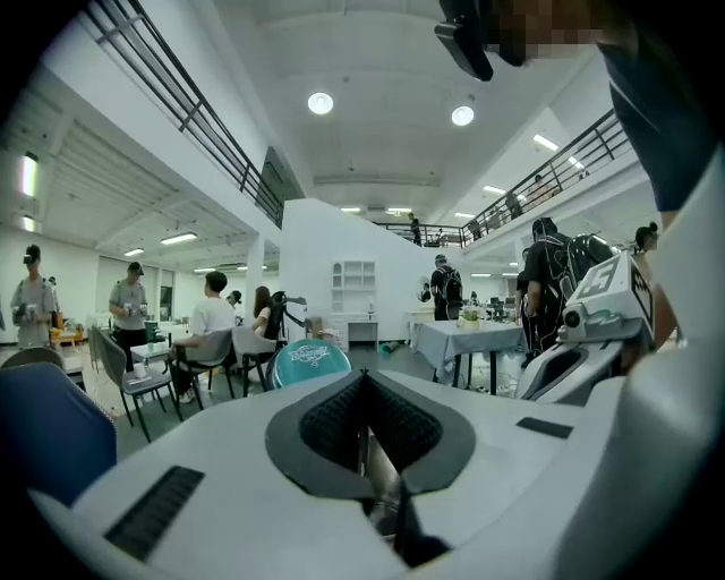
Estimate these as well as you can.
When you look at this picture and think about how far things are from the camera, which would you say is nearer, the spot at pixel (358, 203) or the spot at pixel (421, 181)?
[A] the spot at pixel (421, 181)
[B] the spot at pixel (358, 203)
[A] the spot at pixel (421, 181)

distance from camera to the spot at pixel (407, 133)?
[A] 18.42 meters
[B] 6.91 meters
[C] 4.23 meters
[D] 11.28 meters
[C] 4.23 meters

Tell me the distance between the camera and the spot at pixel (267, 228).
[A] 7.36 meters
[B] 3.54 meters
[B] 3.54 meters

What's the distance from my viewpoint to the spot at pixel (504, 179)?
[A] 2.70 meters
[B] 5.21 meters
[B] 5.21 meters

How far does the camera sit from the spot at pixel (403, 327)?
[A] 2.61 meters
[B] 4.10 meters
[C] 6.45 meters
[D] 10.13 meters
[B] 4.10 meters

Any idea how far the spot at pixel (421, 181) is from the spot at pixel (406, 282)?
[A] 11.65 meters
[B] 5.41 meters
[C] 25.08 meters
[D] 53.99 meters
[B] 5.41 meters

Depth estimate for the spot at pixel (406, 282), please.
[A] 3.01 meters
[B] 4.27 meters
[B] 4.27 meters

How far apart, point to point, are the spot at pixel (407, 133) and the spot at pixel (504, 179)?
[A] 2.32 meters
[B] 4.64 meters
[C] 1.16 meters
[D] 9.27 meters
[B] 4.64 meters

